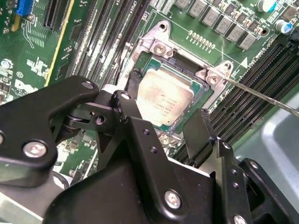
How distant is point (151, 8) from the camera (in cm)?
13.2

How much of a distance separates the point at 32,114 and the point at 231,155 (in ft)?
0.320

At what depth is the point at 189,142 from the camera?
0.139 meters

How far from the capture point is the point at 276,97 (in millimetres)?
160

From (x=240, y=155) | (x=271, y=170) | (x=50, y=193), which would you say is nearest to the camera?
(x=50, y=193)

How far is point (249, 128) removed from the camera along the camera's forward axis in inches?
7.08

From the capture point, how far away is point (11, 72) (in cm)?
16.3

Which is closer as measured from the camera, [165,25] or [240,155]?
[165,25]

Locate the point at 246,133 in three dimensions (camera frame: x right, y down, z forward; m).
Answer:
(0.089, 0.019, 0.183)

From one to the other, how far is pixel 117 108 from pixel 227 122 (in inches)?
4.41

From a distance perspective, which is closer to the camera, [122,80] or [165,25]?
[165,25]

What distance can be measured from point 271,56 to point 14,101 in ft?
0.508

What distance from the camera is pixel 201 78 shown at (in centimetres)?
15.5

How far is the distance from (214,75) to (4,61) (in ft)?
0.523

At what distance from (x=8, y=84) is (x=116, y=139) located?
0.423ft

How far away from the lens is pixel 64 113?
0.285 ft

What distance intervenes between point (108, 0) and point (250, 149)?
16.6 centimetres

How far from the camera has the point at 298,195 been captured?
129 millimetres

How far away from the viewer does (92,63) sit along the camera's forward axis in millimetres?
153

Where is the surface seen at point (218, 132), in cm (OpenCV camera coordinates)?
(6.3, 1.9, 18.4)

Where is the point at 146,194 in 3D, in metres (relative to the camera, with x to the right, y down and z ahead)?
(-0.001, 0.026, 0.064)

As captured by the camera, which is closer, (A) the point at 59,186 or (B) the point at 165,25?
(A) the point at 59,186

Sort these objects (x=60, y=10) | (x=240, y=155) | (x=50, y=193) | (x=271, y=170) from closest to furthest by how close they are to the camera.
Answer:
(x=50, y=193)
(x=60, y=10)
(x=271, y=170)
(x=240, y=155)
